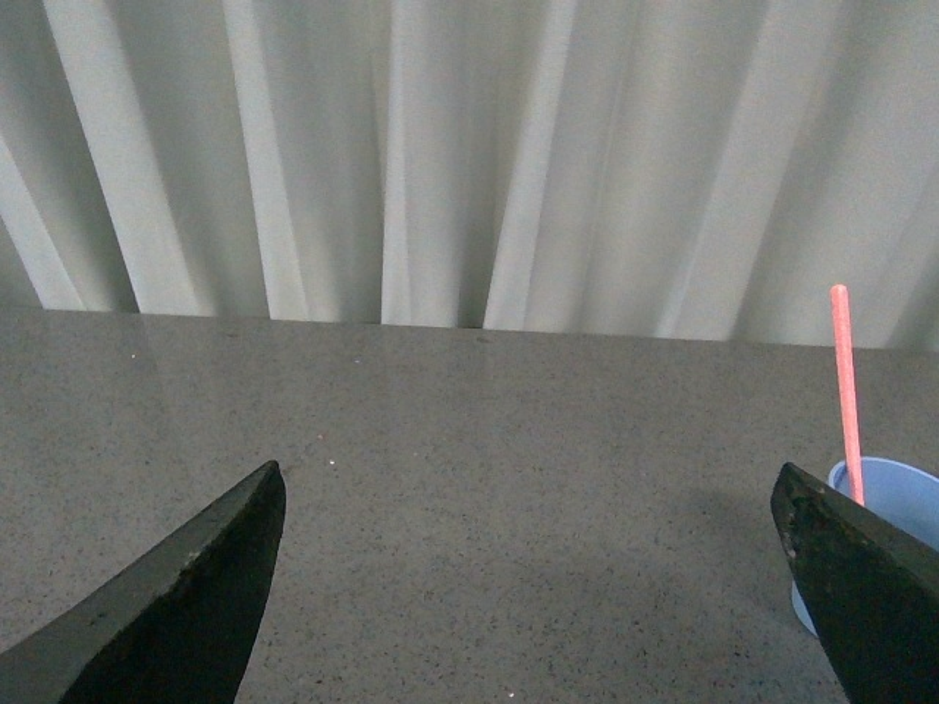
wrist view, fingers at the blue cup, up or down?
down
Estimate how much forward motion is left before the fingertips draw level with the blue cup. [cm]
18.5 cm
